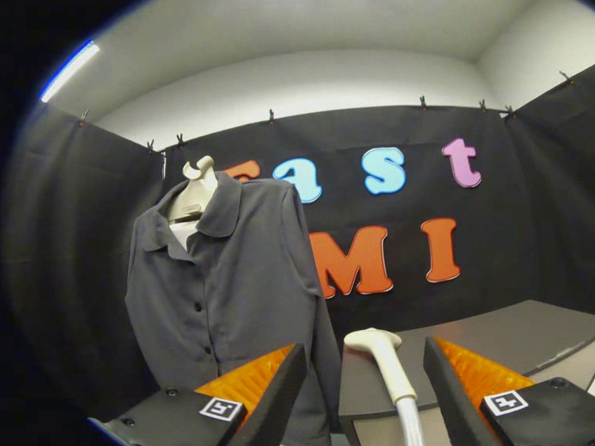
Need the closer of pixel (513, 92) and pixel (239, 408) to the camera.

Pixel (239, 408) sits closer.

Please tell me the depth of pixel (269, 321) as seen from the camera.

Roughly 39.4 cm from the viewpoint.

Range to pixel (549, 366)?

Looks like 18.0 cm.

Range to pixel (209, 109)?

About 183.0 cm from the camera.

